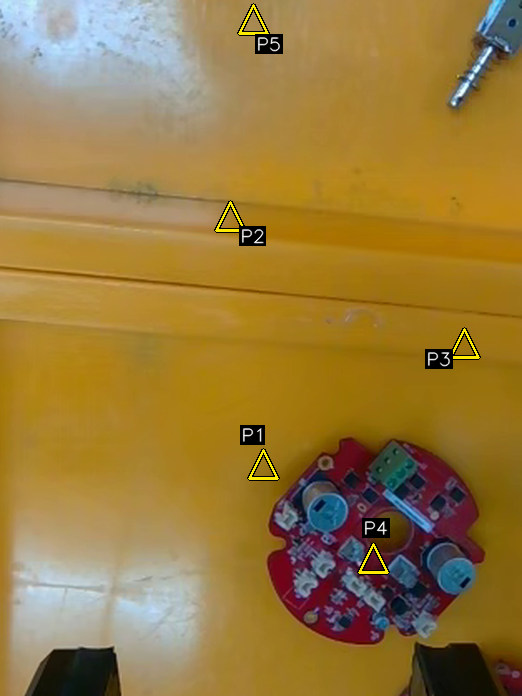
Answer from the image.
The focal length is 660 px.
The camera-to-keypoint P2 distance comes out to 23.7 centimeters.
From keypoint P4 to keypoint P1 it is 6.2 centimeters.
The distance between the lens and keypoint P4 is 27.5 centimeters.
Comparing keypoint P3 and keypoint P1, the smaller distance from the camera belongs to keypoint P3.
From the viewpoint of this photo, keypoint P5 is 22.7 centimeters away.
